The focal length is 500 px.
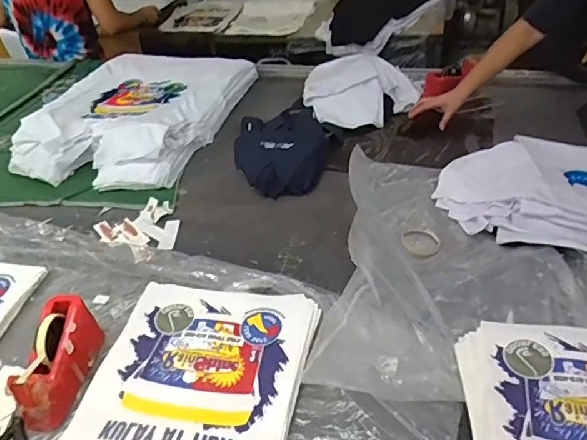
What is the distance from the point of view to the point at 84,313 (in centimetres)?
91.1

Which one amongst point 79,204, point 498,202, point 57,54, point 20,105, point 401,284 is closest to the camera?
point 401,284

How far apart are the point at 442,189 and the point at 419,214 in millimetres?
105

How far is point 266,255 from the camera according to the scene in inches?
43.74

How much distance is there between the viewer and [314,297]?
0.97 metres

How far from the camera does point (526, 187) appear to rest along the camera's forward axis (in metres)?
1.10

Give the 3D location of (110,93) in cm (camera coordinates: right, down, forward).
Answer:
(-63.8, -44.1, 174.5)

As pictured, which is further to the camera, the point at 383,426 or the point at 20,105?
the point at 20,105

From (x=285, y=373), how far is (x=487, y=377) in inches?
12.75

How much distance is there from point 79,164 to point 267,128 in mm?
561

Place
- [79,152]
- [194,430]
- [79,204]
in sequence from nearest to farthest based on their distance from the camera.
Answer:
[194,430] < [79,204] < [79,152]

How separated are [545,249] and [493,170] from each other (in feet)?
0.92

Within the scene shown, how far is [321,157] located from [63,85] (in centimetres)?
126.4

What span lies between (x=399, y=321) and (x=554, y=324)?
0.26 m

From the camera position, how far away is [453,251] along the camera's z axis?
1081 mm

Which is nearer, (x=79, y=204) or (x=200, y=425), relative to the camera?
(x=200, y=425)

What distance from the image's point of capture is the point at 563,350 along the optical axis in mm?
810

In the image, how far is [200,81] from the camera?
1.75 m

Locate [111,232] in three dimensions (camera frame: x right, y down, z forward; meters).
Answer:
(-0.443, 0.030, 1.221)

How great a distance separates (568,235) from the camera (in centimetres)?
100.1

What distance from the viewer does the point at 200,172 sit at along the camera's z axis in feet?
4.57

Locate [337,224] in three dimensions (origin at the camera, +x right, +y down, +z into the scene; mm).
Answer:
(109, 10, 1232)

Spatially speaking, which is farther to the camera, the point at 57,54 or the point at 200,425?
the point at 57,54
